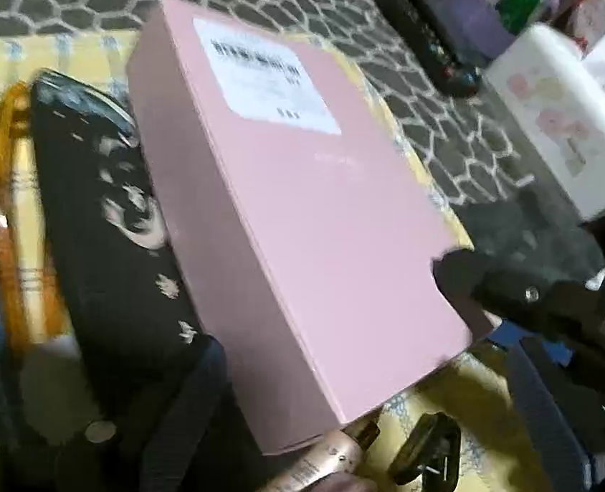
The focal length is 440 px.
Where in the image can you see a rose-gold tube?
(299, 480)

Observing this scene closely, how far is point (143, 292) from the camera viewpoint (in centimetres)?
13.2

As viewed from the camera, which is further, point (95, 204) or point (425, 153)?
point (425, 153)

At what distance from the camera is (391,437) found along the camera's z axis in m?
0.173

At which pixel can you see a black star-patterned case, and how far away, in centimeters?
[112, 229], 13.6 centimeters

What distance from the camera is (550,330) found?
0.127 meters

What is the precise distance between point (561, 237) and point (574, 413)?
0.274 meters

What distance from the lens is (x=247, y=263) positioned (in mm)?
122

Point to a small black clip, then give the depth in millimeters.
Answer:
[428, 455], 160 millimeters

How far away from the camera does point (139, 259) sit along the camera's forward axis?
0.450 feet

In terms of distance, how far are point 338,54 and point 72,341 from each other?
26.2 centimetres

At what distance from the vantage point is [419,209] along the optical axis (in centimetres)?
18.5

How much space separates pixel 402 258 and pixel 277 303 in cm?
6.1

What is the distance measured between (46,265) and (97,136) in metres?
0.049

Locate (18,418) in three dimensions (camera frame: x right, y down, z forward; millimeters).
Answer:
(-85, 50, 103)

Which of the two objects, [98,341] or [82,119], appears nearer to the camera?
[98,341]

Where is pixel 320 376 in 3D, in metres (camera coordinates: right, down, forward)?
(0.004, 0.033, 0.109)

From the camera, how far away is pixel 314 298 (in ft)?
0.399

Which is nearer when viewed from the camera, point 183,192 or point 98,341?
point 98,341

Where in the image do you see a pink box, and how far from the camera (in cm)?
(292, 222), 13.3 cm

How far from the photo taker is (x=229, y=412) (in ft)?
0.431
